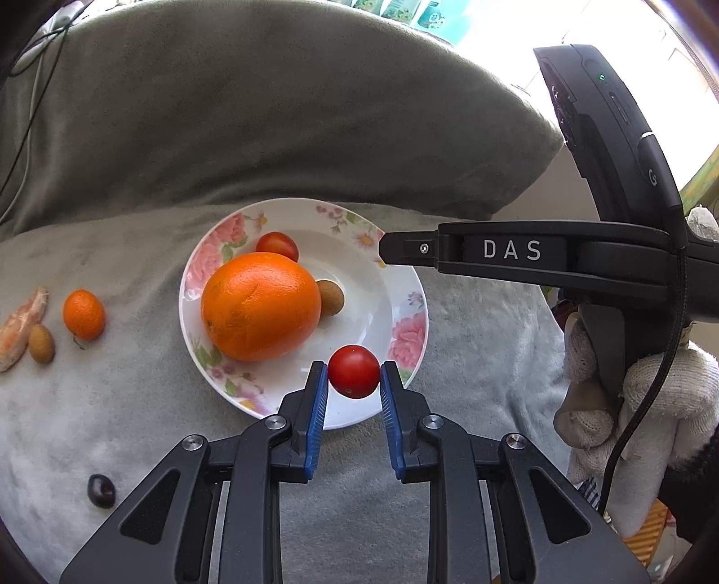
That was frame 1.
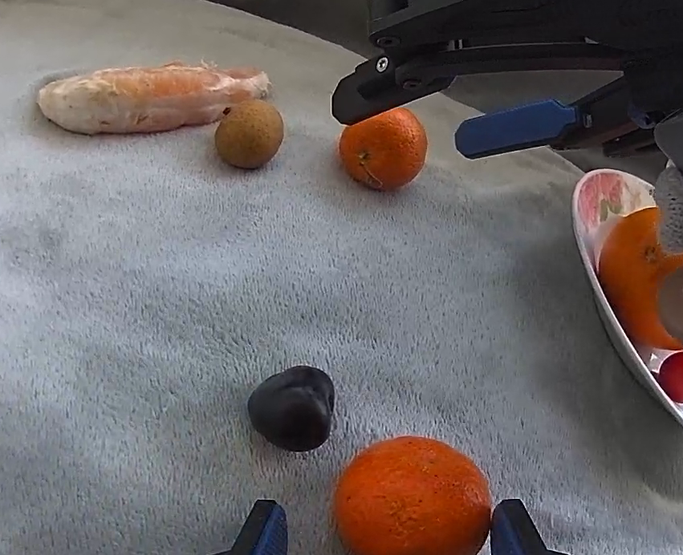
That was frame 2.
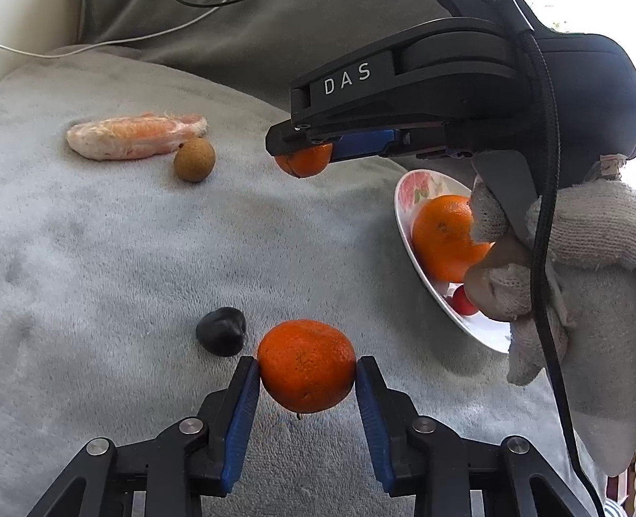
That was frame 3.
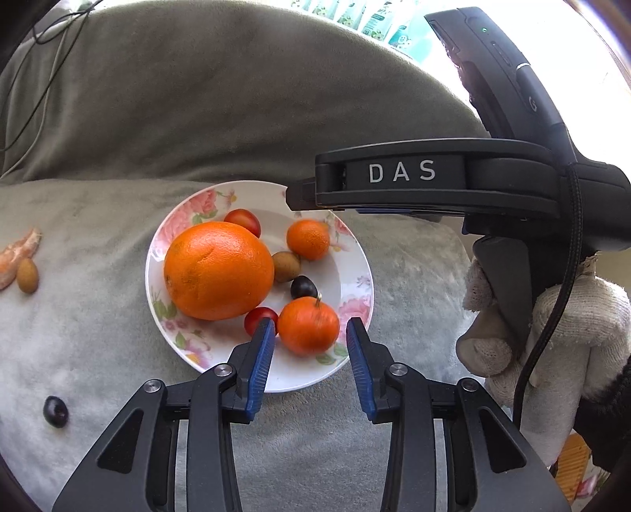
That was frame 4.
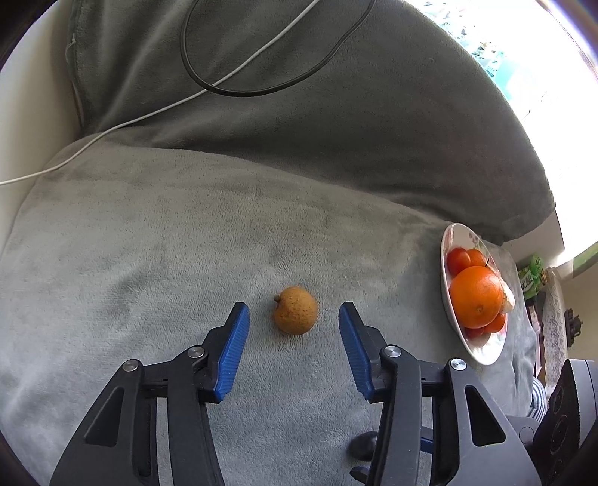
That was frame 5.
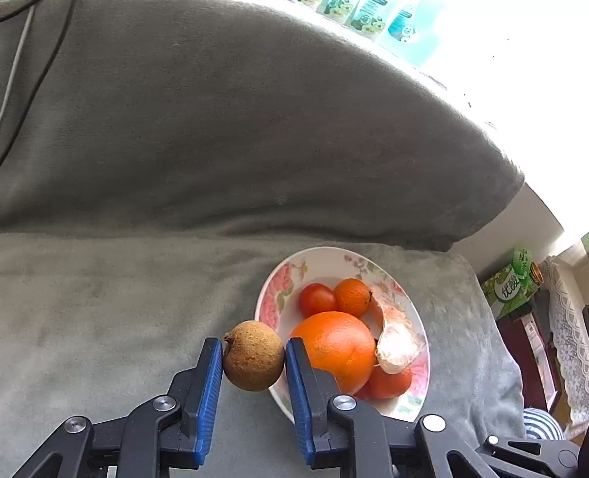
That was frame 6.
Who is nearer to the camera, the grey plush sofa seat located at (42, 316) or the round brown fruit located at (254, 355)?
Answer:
The round brown fruit is closer to the camera.
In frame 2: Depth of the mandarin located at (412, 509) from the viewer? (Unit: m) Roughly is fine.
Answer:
The mandarin located at (412, 509) sits about 0.10 m away.
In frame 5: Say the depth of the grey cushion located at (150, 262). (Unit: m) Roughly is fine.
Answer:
0.13 m.
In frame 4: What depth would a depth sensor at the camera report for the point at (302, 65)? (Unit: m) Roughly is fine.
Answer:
The camera is 0.17 m from the point at (302, 65).
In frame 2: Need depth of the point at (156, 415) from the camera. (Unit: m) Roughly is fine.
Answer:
Looks like 0.13 m.
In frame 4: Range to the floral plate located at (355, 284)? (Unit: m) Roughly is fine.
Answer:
Roughly 0.20 m.
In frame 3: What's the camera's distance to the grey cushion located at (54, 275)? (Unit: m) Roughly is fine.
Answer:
The depth is 0.12 m.
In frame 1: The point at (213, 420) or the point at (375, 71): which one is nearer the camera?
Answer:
The point at (213, 420).
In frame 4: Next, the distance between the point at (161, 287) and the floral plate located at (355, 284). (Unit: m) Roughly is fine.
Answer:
Just about 0.15 m.
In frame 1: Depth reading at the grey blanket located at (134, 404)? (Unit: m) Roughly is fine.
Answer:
Estimated at 0.13 m.
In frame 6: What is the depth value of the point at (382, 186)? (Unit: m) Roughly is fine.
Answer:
It's 0.31 m away.
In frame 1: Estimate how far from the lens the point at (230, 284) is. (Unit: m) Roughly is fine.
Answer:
Around 0.13 m.
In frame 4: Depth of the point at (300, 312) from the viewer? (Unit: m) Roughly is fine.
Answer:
The camera is 0.15 m from the point at (300, 312).
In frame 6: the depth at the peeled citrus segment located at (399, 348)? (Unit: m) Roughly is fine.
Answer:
It's roughly 0.20 m from the lens.
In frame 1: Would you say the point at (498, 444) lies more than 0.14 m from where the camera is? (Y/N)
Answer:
N
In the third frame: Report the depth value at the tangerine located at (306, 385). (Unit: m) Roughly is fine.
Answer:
Maybe 0.11 m.
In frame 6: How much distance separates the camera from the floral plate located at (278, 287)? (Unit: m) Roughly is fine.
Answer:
It's 0.23 m away.
